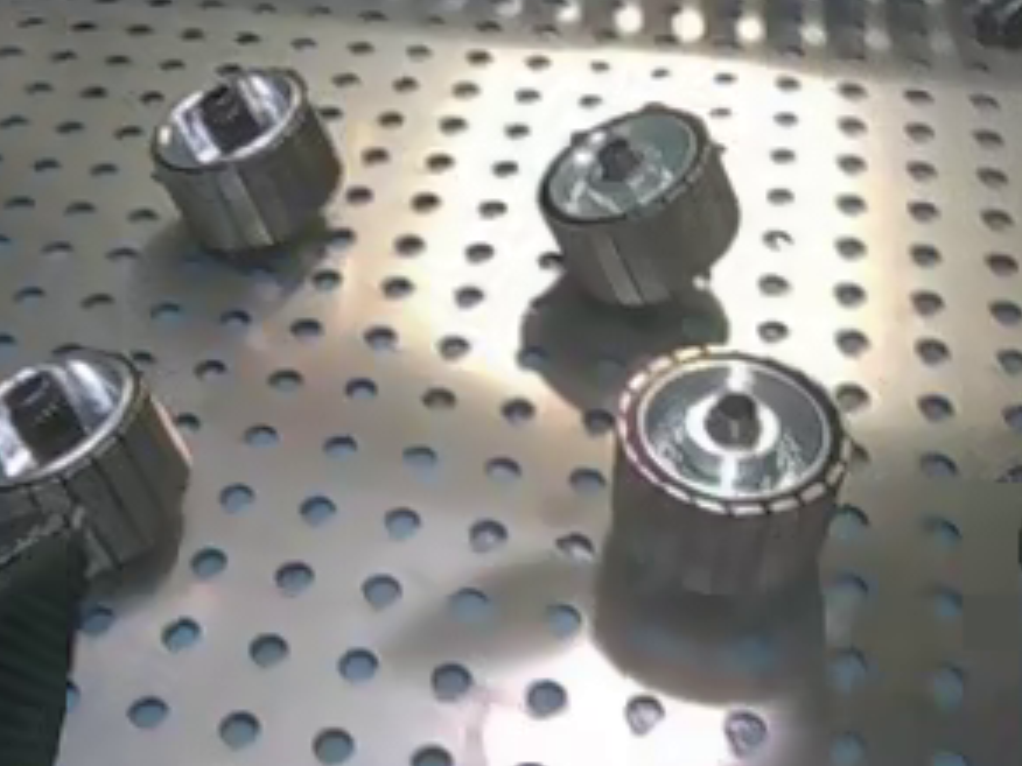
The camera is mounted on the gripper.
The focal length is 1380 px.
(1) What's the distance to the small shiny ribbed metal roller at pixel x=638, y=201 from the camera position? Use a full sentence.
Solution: In camera coordinates, the small shiny ribbed metal roller at pixel x=638, y=201 has a depth of 25.1 cm.
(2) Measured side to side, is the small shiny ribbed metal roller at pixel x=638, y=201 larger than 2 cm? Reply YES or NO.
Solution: YES
